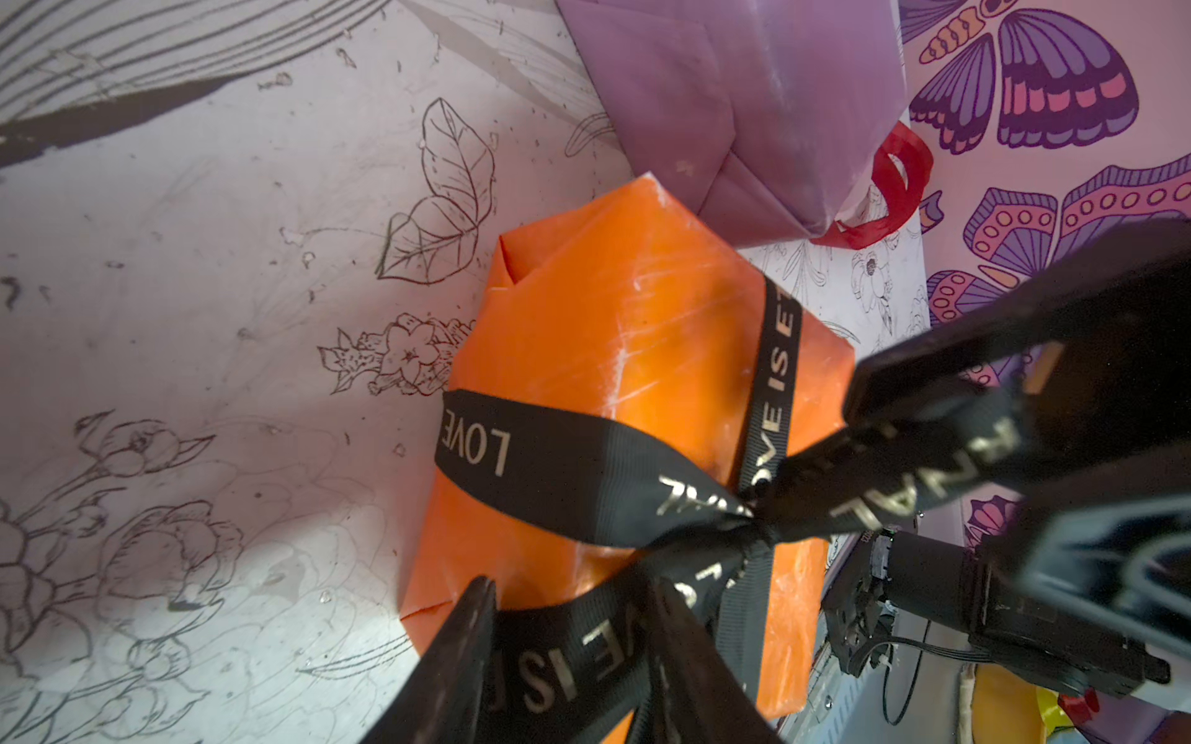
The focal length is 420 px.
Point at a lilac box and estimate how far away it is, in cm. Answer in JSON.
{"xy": [740, 95], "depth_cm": 15.3}
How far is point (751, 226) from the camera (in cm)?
18.3
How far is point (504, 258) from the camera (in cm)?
13.5
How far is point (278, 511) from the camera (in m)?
0.123
